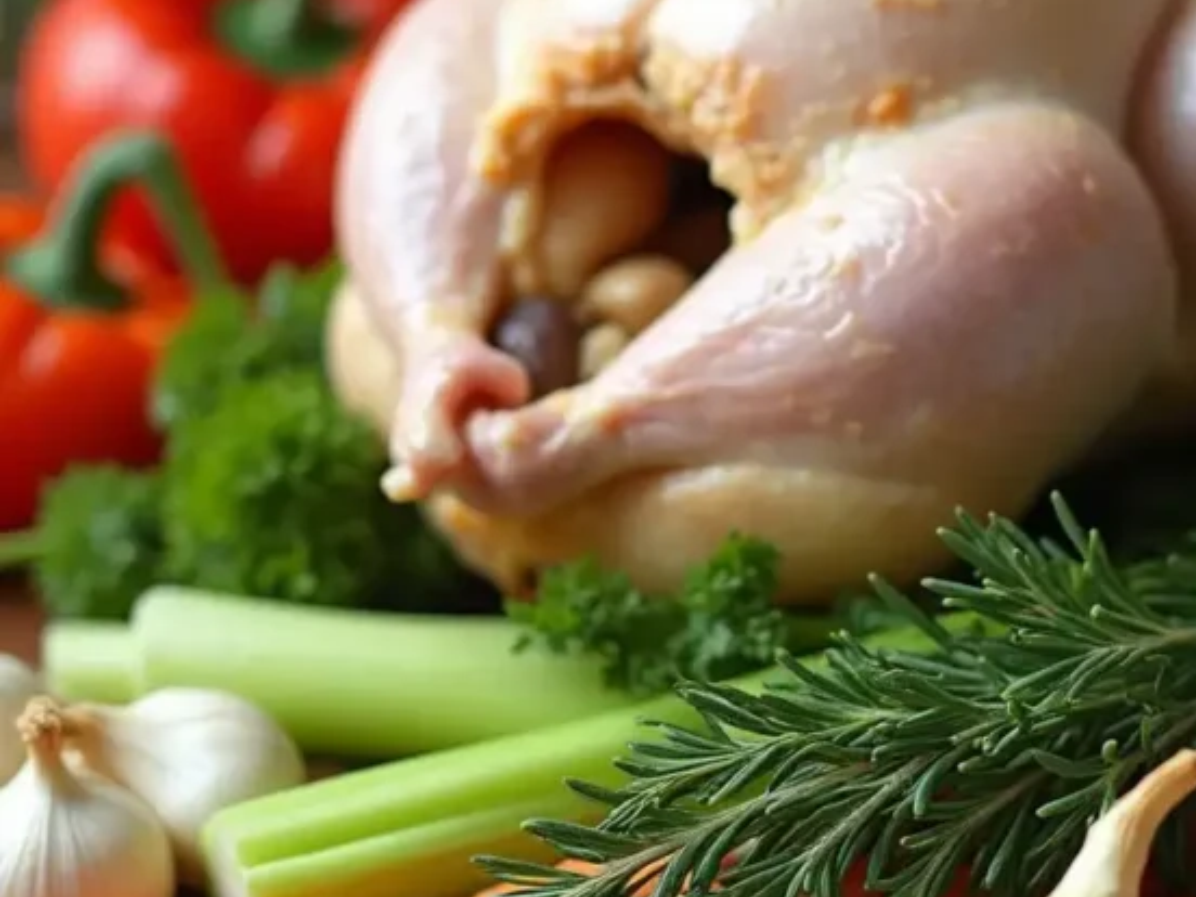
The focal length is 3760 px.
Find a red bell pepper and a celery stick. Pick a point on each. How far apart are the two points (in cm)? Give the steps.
Red bell pepper: pixel (217, 57), depth ~ 93.8 cm
Celery stick: pixel (358, 670), depth ~ 72.2 cm
Gap across the image ~ 14.9 cm
Depth gap = 93.8 - 72.2 = 21.6 cm
Total distance = sqrt(gap across the image**2 + depth gap**2) = sqrt(14.9**2 + 21.6**2) = 26.2 cm
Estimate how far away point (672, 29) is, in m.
0.73
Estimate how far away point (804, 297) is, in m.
0.70
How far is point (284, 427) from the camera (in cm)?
75.9
